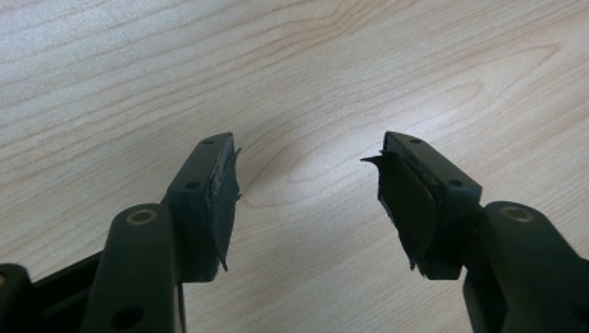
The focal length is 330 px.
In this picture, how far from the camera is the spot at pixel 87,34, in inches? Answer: Depth: 5 inches.
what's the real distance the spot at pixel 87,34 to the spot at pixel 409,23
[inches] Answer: It's about 5 inches.
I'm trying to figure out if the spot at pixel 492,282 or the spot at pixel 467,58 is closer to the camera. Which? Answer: The spot at pixel 492,282 is closest.
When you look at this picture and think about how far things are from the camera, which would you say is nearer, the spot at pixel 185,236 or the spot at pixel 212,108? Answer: The spot at pixel 185,236 is the nearer one.
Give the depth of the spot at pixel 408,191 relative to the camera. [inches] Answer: 4 inches from the camera.
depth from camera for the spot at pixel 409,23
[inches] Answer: 6 inches or so.
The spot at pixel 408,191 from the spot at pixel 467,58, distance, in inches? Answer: About 4 inches.
